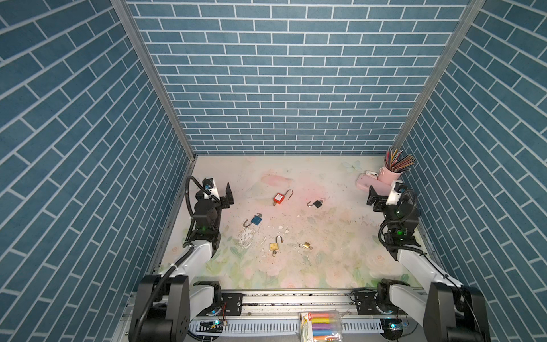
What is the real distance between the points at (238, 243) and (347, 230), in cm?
48.5
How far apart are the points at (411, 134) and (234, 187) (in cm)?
97.1
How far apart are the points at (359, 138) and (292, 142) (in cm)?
37.9
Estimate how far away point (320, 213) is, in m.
0.998
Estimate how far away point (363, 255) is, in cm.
87.3
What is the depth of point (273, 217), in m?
0.981
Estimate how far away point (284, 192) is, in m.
1.064
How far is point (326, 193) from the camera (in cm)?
107.2
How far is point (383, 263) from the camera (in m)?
0.853
